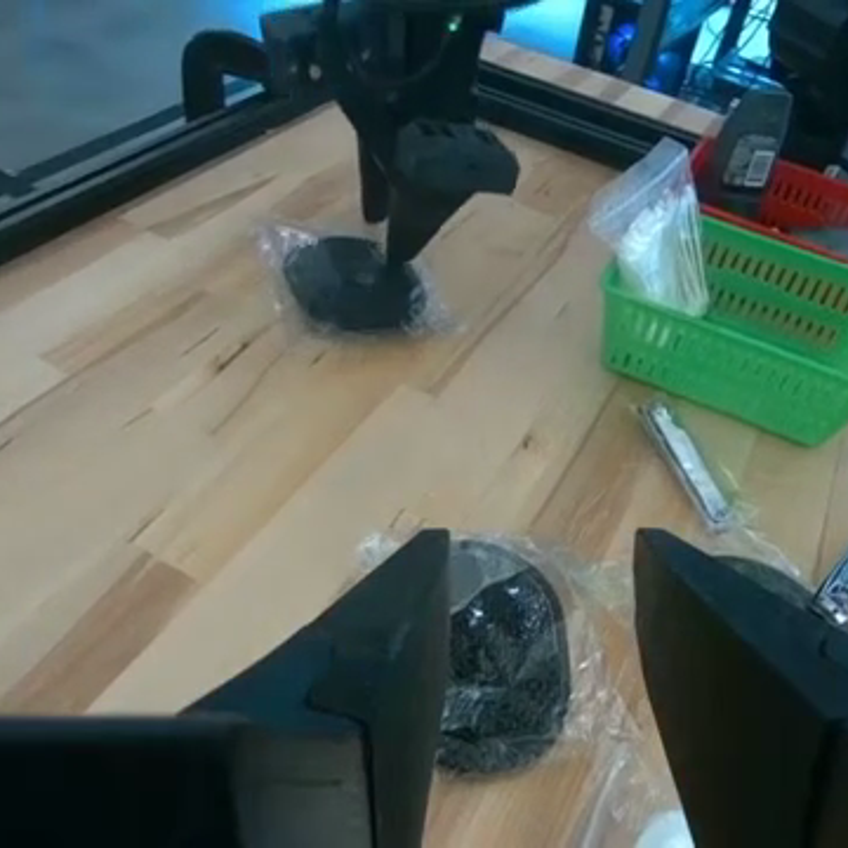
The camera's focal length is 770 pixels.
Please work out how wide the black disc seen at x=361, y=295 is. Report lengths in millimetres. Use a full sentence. Width-wise, the black disc seen at x=361, y=295 comes in at 75 mm.
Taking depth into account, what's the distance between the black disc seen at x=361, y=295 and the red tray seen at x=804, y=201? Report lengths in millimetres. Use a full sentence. The actual distance between the black disc seen at x=361, y=295 and the red tray seen at x=804, y=201 is close to 313 mm.
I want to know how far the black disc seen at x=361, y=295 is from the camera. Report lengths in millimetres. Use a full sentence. The distance between the lens and the black disc seen at x=361, y=295 is 425 mm.
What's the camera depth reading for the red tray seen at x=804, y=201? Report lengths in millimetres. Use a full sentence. The range from the camera to the red tray seen at x=804, y=201 is 519 mm.
